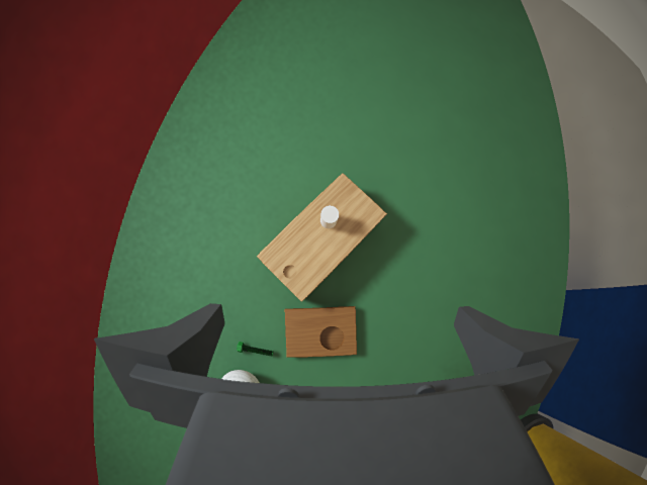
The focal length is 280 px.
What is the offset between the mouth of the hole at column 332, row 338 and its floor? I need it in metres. Roughly 0.008 m.
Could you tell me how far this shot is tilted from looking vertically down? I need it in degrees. Roughly 9 degrees.
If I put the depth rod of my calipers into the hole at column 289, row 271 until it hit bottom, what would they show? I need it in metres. Roughly 0.003 m.
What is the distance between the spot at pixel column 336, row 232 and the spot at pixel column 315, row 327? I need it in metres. Roughly 0.088 m.
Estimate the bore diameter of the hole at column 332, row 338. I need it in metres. Roughly 0.023 m.
